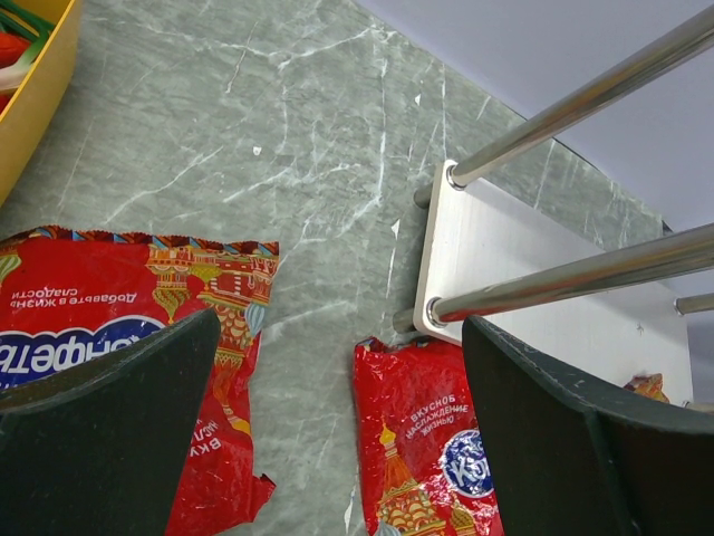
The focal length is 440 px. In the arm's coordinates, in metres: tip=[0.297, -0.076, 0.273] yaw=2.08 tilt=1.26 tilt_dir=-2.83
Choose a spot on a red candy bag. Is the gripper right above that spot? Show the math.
Red candy bag: at (427, 485)
Spot straight below the gripper: (185, 376)
Gap right in the image ≈ 0.225 m
Gap up in the image ≈ -0.092 m
Image right, in the arm's axes = (cos(yaw), sin(yaw)) = (cos(2.08), sin(2.08)) = (-0.487, 0.873)
Image up, in the arm's axes = (-sin(yaw), cos(yaw)) = (-0.873, -0.487)
Move = gap right × image right + gap up × image up = 0.225 × (-0.487, 0.873) + (-0.092) × (-0.873, -0.487) = (-0.029, 0.241) m
Target = tip + move = (0.297, -0.076) + (-0.029, 0.241) = (0.268, 0.165) m
Length of the move = √((-0.029)² + 0.241²) = 0.243 m
Lined up (within 0.02 m)? 0.243 ≥ 0.02, so no
